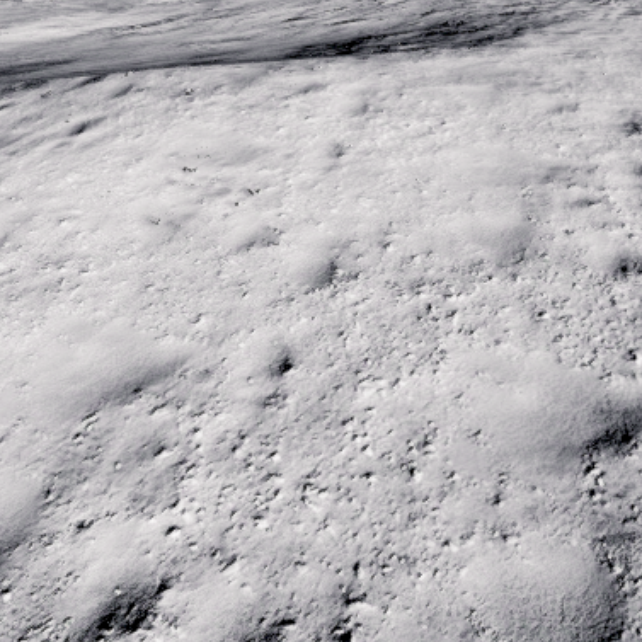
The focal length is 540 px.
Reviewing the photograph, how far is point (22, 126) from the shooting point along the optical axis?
8.89 meters

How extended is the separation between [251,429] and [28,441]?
195 centimetres

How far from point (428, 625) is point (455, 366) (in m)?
2.24

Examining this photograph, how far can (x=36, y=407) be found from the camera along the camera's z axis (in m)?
4.82

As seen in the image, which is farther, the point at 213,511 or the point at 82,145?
the point at 82,145

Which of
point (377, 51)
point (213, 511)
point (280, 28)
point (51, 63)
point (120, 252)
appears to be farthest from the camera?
point (280, 28)

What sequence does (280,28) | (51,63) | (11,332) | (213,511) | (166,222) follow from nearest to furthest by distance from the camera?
(213,511)
(11,332)
(166,222)
(51,63)
(280,28)

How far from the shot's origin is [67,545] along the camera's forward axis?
3932mm

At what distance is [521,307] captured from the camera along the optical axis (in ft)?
18.2

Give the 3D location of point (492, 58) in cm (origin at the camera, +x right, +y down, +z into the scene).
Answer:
(347, -534, 1143)

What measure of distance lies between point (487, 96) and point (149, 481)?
831 centimetres

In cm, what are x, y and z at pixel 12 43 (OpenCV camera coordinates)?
(-1233, -1106, 2132)

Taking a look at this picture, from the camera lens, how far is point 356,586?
3.62 m

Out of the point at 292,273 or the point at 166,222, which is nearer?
the point at 292,273

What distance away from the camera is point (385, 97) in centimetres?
929

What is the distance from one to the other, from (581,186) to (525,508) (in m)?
4.91

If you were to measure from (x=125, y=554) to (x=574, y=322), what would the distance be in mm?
4475

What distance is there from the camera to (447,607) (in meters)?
3.50

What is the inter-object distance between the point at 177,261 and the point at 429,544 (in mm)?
4164

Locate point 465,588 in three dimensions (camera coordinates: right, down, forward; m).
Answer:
(0.94, 1.75, 3.58)

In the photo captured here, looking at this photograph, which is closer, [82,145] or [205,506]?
[205,506]

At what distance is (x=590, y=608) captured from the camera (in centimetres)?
345

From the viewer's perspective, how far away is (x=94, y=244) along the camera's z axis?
21.5 feet
